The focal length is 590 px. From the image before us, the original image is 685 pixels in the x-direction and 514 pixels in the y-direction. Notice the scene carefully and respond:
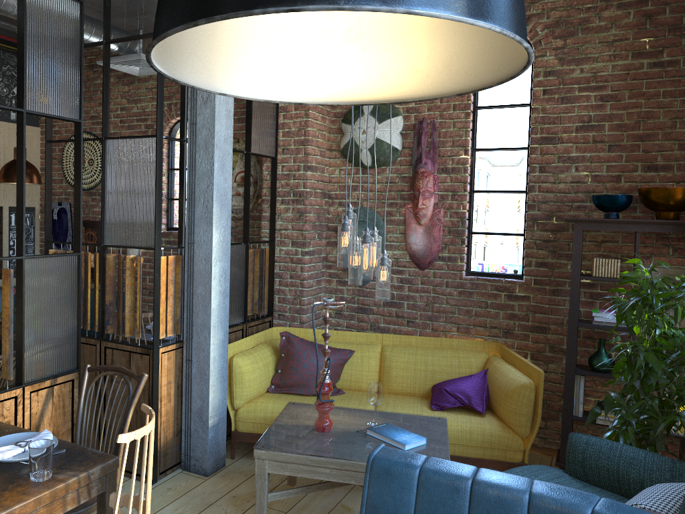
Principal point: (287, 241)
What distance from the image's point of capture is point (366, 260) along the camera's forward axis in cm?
299

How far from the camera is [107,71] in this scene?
3648 mm

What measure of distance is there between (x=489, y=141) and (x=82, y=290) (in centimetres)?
306

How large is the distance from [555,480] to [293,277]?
247cm

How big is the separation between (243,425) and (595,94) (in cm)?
320

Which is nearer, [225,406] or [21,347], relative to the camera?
[21,347]

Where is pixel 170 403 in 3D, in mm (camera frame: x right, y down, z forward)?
(-722, 1010, 3673)

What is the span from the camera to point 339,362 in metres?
4.17

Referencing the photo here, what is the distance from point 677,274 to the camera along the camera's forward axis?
3489 mm

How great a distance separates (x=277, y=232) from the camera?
15.4 ft

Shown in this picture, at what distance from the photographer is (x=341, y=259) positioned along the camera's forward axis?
301cm

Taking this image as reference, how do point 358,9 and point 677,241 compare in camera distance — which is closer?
point 358,9

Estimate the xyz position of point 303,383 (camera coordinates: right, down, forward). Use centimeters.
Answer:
(12, 98, 408)

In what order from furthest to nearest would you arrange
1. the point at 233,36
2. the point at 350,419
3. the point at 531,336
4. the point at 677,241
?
the point at 531,336
the point at 677,241
the point at 350,419
the point at 233,36

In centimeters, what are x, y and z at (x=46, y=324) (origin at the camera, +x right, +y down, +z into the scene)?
(-115, 40, 284)

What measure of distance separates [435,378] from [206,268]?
182 cm

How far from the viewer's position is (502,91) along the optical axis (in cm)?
432

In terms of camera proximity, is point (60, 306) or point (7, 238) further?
point (7, 238)

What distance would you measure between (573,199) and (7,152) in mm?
5378

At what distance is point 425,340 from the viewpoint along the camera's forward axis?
437 centimetres

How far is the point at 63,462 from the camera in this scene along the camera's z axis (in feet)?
7.07

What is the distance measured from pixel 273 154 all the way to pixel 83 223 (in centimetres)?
249

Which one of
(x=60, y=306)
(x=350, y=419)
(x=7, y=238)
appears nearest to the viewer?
(x=60, y=306)
